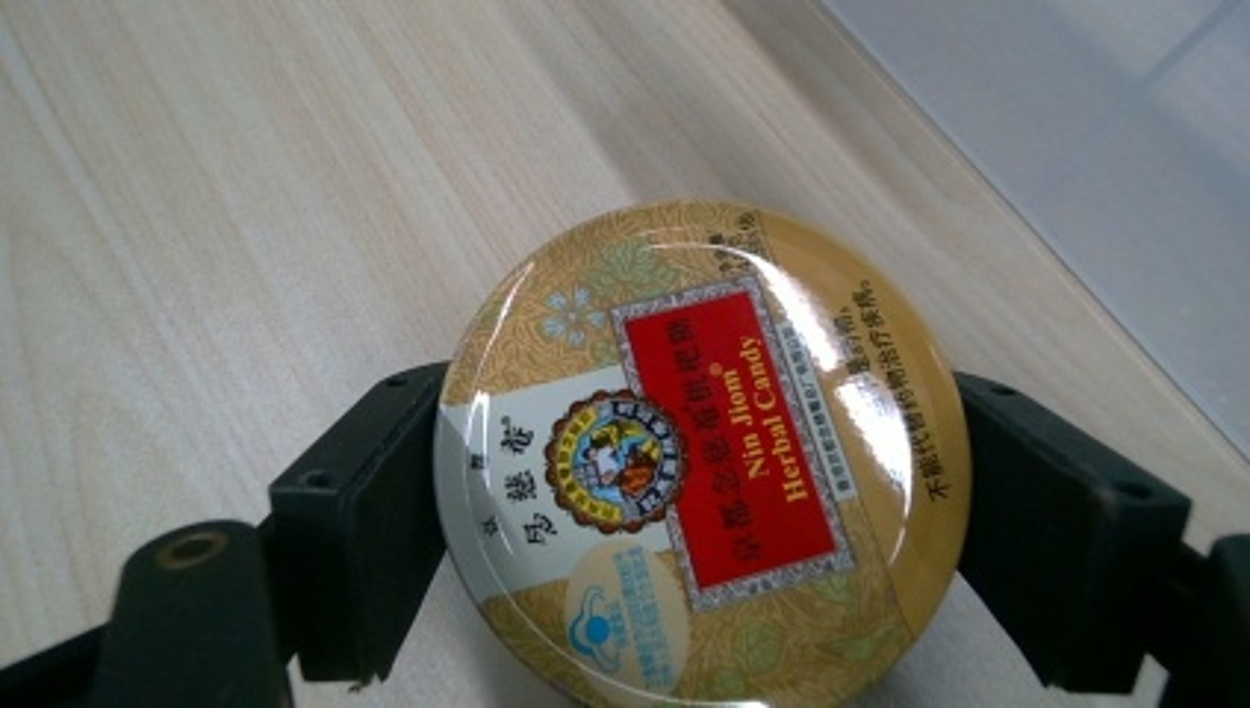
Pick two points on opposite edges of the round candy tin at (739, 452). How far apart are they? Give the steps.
Actual size ≈ 6.0 cm
Edges: (437, 452), (968, 452)
Size in the image = 968 − 437 = 531 px
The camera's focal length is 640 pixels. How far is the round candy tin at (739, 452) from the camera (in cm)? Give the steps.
Distance from the camera = focal length × actual size / size in the image = 640 × 6.0 / 531 = 7.2 cm
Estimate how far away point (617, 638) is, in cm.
6.7
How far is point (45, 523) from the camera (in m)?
0.113
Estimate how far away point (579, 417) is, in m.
0.073
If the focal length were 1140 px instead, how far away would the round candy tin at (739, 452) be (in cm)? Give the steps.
Distance from the camera = focal length × actual size / size in the image = 1140 × 6.0 / 531 = 12.9 cm
